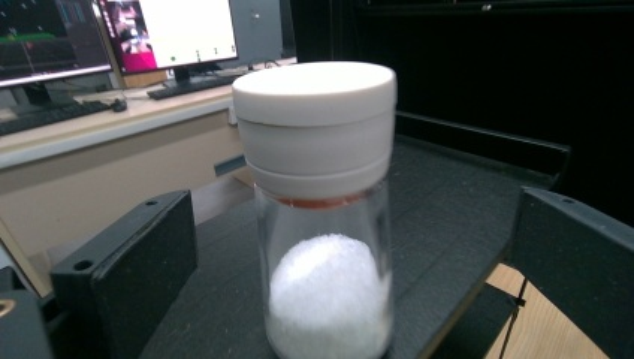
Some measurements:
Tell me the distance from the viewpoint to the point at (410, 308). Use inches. 7.1 inches
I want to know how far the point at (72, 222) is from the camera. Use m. 1.181 metres
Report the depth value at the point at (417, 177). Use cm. 32.2 centimetres
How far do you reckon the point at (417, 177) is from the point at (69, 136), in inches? 47.4 inches
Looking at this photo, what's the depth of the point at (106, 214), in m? 1.245 metres
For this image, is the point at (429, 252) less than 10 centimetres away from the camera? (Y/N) N
